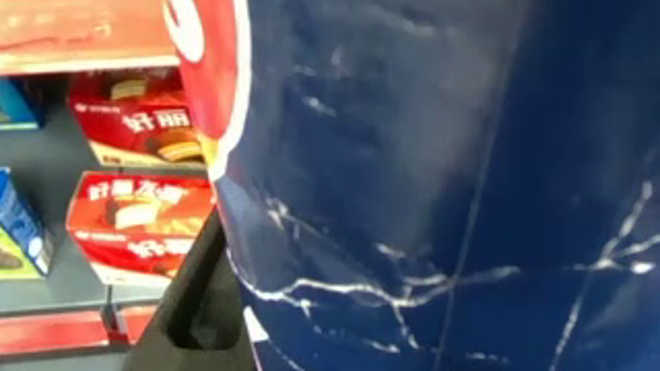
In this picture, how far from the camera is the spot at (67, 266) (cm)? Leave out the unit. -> 65.5
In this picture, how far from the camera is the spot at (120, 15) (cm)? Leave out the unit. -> 31.4
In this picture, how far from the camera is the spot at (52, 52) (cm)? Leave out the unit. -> 32.0
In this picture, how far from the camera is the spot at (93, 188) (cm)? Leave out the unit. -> 58.1
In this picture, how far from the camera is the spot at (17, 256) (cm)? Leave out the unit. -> 61.6
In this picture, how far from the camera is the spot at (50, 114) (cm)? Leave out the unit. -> 71.9
